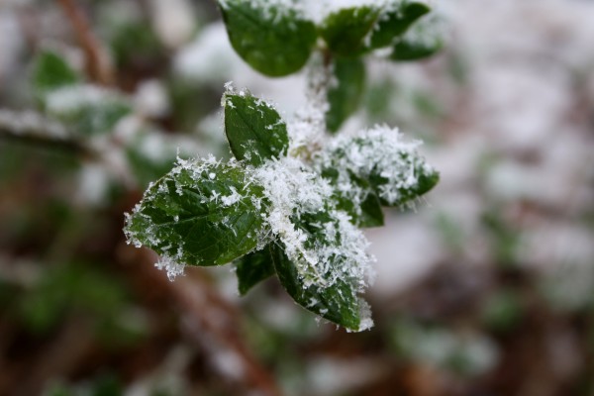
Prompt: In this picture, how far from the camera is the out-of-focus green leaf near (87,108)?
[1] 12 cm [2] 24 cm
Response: 2

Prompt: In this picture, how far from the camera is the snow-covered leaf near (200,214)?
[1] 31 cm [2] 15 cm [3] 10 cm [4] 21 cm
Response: 2

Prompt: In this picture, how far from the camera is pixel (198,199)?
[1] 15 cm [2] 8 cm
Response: 1

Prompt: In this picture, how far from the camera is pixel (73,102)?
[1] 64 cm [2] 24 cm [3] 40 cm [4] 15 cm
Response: 2

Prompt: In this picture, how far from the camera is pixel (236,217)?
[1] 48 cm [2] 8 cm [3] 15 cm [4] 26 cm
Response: 3

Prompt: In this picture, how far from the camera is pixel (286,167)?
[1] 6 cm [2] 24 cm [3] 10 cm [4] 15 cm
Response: 4

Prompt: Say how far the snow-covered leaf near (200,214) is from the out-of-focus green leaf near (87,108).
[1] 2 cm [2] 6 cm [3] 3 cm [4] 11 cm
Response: 4

